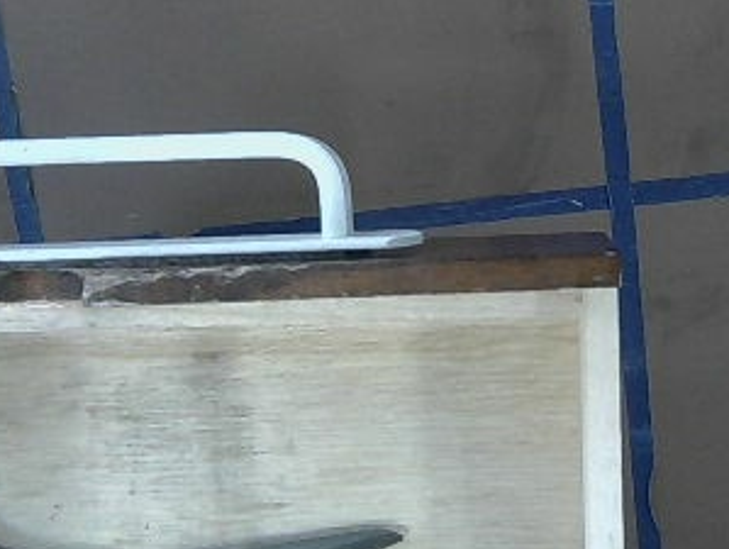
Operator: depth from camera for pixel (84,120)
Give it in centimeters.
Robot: Approximately 47.9 centimeters.
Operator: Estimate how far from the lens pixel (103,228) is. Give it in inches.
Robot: Approximately 19.2 inches.
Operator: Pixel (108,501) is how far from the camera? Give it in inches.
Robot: Approximately 14.9 inches.
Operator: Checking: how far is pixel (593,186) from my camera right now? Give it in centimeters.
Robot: Approximately 45.2 centimeters.
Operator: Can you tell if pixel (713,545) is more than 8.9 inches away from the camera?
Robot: Yep.
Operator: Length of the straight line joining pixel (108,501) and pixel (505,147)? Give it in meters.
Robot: Approximately 0.200 meters.
